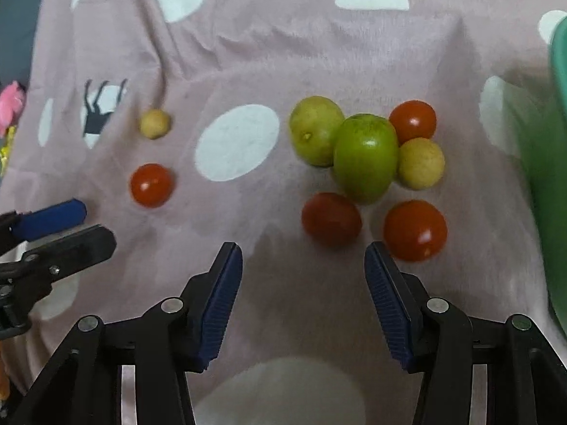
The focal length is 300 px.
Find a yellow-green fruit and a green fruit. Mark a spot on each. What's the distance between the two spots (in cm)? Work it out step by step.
Yellow-green fruit: at (421, 159), depth ≈ 13.6 cm
Green fruit: at (367, 144), depth ≈ 13.3 cm
Offset in the image plane ≈ 2.9 cm
Depth offset = 13.6 − 13.3 = 0.3 cm
Straight-line distance = √(offset in the image plane² + depth offset²) = √(2.9² + 0.3²) = 2.9 cm
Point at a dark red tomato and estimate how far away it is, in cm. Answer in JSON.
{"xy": [416, 227], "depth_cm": 11.8}
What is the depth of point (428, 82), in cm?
17.9
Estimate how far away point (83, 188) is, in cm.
18.4
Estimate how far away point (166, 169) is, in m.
0.196
